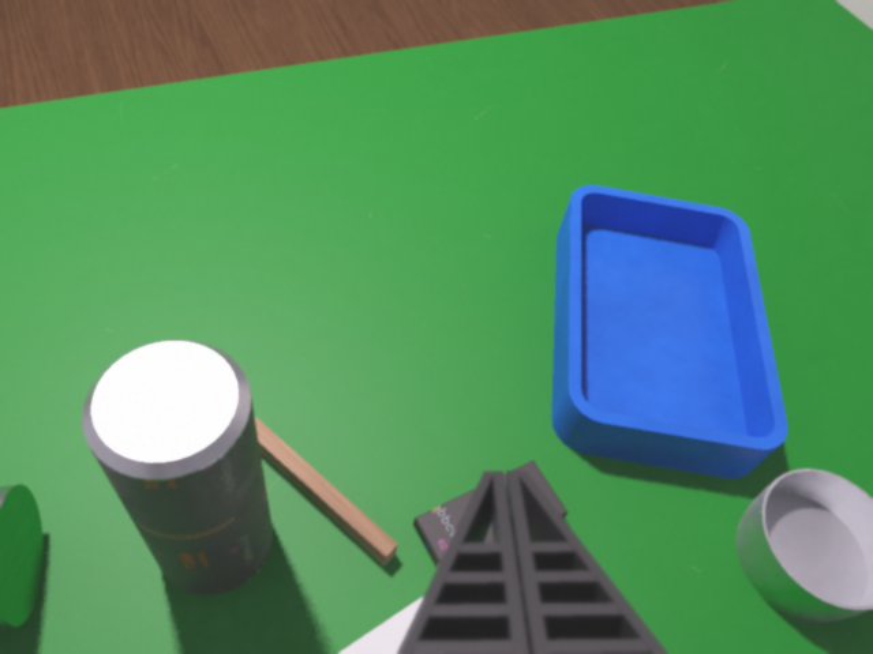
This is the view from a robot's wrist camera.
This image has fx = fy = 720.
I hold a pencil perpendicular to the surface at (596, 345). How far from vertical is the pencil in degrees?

about 0 deg

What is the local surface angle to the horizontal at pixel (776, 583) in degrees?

about 87 deg

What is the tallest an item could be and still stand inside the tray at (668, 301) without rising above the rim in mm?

about 29 mm

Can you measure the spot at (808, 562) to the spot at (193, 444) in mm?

about 310 mm

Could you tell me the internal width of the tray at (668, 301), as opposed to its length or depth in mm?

about 104 mm

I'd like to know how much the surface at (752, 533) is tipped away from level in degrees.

about 88 deg

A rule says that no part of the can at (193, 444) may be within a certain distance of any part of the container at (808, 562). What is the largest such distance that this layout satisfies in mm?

about 233 mm

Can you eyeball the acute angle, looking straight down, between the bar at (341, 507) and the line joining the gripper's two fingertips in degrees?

about 40 deg

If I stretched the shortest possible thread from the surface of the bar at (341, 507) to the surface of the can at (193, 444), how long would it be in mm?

about 18 mm

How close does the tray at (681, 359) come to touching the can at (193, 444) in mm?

about 158 mm

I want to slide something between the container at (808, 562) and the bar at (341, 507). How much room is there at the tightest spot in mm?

about 174 mm

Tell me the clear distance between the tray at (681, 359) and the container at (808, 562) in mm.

about 13 mm

